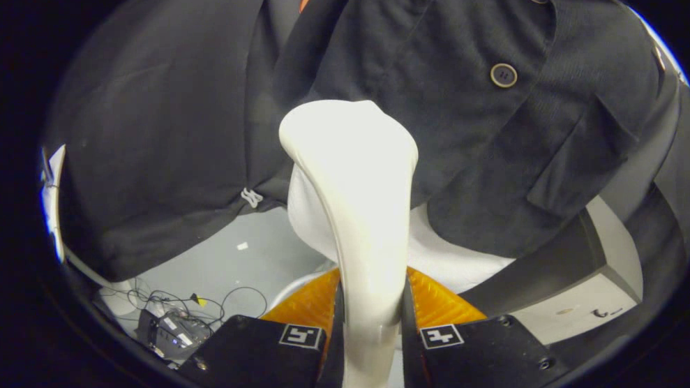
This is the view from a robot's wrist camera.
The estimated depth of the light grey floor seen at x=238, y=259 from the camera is 38.6 inches.
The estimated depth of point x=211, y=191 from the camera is 39.3 inches.
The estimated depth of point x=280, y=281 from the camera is 37.7 inches.
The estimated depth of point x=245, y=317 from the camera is 2.8 inches.
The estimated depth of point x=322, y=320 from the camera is 3.3 inches.
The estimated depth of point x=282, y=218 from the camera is 48.8 inches.
